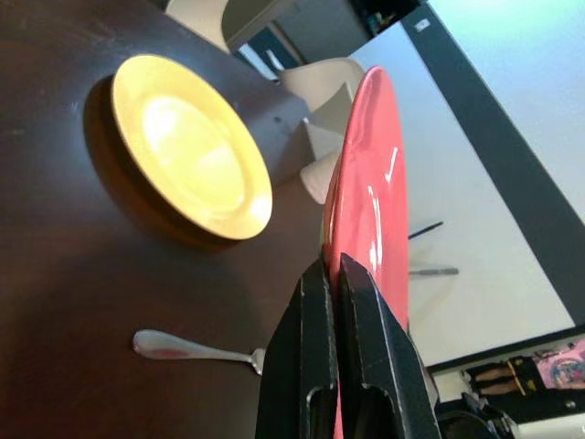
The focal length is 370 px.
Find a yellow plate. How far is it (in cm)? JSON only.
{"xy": [190, 146], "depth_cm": 39.2}
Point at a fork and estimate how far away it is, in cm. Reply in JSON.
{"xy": [196, 348], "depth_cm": 28.0}
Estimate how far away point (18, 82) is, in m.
0.257
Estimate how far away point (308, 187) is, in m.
0.625
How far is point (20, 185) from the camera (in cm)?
22.7
